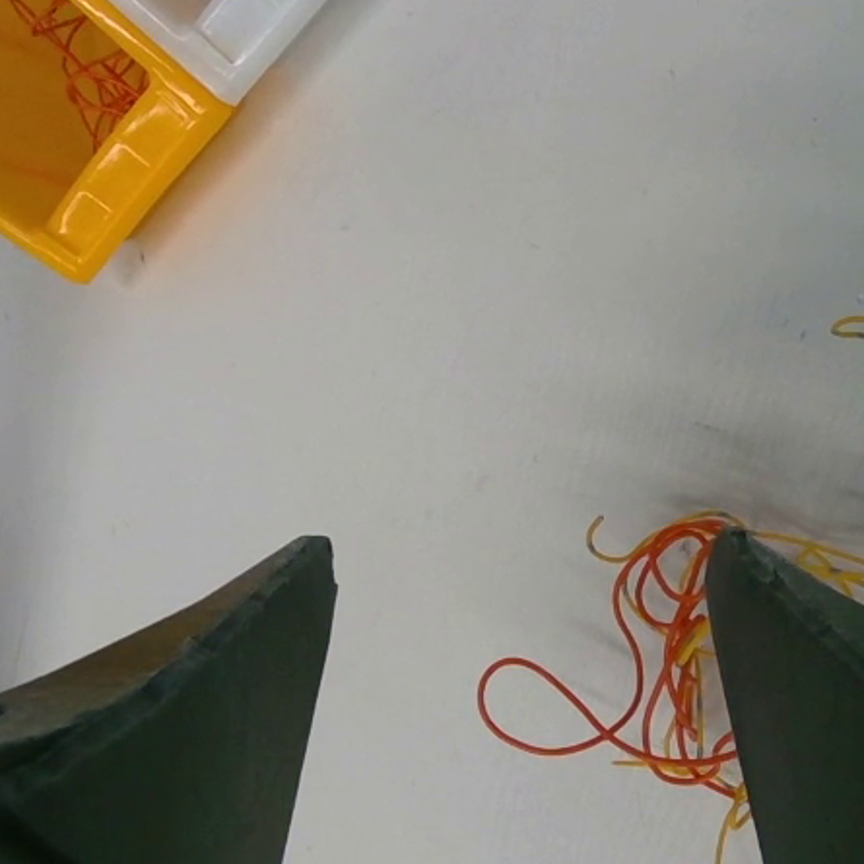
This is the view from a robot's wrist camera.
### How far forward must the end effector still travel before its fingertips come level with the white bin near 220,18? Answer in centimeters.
Around 24.3 centimeters.

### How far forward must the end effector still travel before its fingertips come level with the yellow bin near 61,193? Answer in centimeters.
Around 25.3 centimeters.

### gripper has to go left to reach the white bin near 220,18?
Yes.

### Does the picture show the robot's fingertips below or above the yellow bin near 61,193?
Below.

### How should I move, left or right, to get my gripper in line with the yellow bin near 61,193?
Left.

